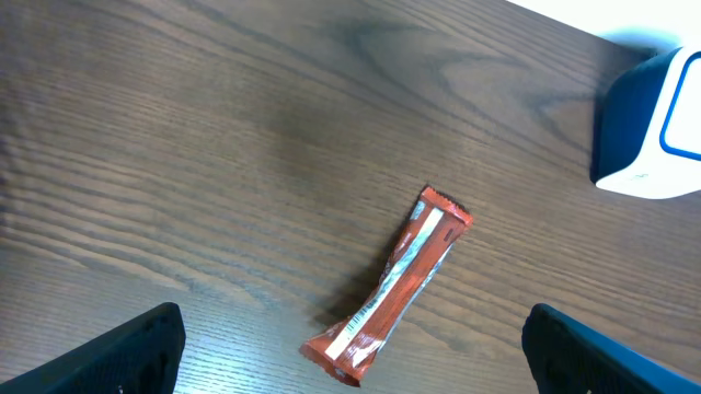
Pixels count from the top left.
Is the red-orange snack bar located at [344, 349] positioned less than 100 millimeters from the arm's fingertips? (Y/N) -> N
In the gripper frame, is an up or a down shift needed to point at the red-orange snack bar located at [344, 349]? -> down
